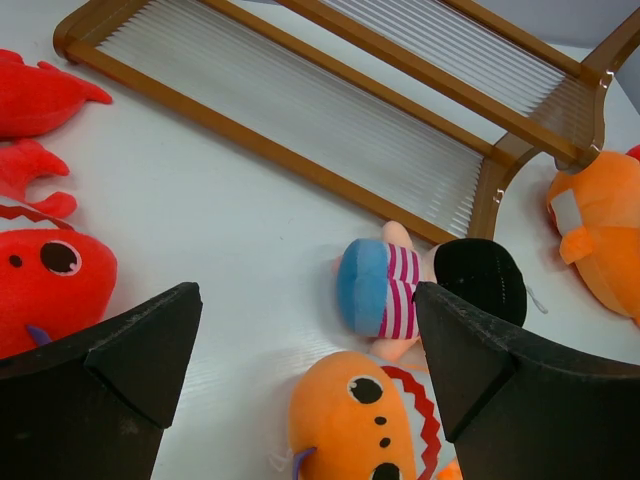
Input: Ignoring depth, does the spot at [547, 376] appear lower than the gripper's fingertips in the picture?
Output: yes
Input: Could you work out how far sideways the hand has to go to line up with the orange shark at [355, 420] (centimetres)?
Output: 2.6 cm right
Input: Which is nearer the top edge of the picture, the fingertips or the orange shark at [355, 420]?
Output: the fingertips
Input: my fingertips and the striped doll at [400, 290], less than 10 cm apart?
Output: no
